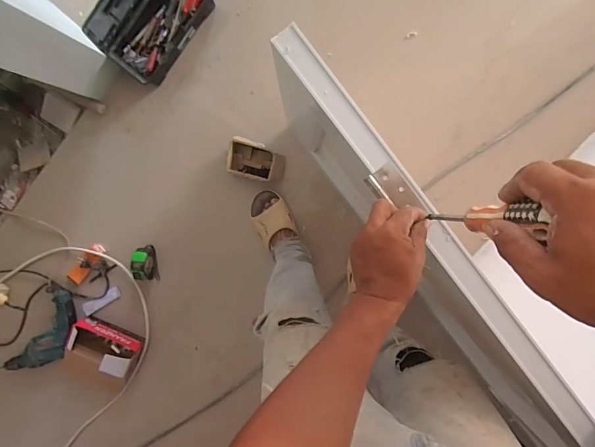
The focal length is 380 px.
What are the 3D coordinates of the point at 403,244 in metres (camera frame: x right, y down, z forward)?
(0.111, 0.022, 0.393)

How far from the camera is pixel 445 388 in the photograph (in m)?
0.57

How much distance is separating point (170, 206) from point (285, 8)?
0.62 meters

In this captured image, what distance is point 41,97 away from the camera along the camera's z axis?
1.07 meters

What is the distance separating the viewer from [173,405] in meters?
1.21

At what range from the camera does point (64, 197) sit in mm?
1126

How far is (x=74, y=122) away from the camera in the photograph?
1.07 metres

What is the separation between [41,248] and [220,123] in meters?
0.68

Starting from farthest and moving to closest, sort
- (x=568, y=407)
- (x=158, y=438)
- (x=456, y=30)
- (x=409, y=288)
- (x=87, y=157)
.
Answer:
(x=158, y=438) > (x=87, y=157) > (x=456, y=30) > (x=568, y=407) > (x=409, y=288)

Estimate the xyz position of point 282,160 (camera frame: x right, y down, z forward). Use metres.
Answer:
(-0.040, -0.170, 1.021)

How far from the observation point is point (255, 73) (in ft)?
3.35

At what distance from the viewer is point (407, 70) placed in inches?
39.34

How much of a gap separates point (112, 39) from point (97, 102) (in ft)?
0.57

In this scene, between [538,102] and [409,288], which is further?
[538,102]

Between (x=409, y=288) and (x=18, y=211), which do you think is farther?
(x=18, y=211)

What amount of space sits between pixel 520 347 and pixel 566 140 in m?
0.76

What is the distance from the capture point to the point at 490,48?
98.0 cm

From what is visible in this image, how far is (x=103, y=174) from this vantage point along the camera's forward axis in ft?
3.57

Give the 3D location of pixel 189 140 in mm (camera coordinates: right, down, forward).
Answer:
(-313, -241, 1092)

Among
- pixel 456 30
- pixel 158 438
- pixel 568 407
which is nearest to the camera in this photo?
pixel 568 407

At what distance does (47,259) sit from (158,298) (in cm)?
36.6

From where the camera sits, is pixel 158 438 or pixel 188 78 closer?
pixel 188 78

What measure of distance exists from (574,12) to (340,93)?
887 millimetres
